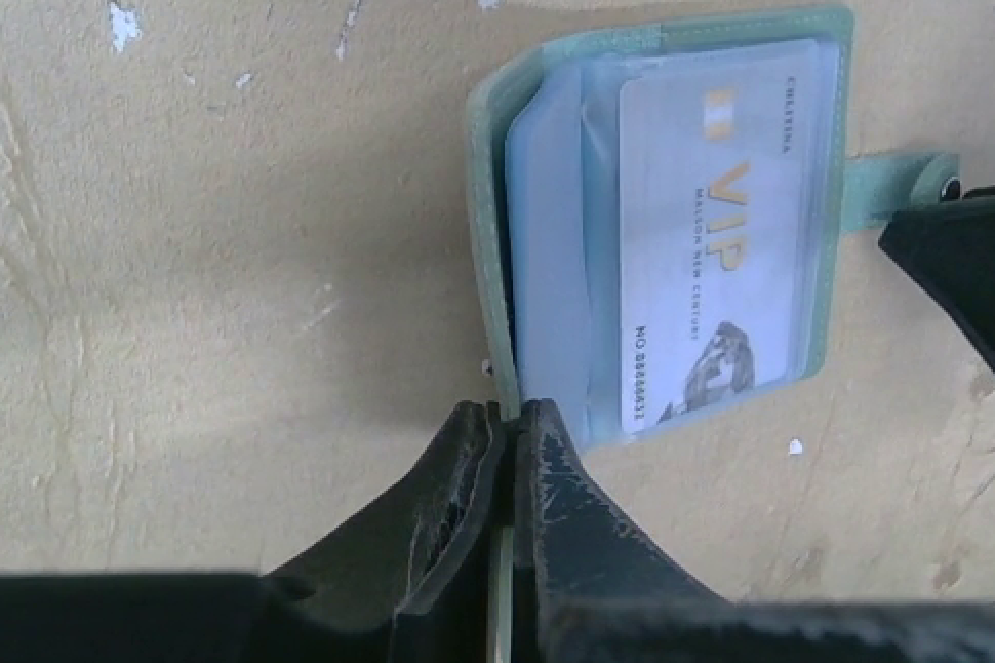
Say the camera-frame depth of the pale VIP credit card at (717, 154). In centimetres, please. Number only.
20.4
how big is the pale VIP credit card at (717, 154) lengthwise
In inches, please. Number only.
3.4
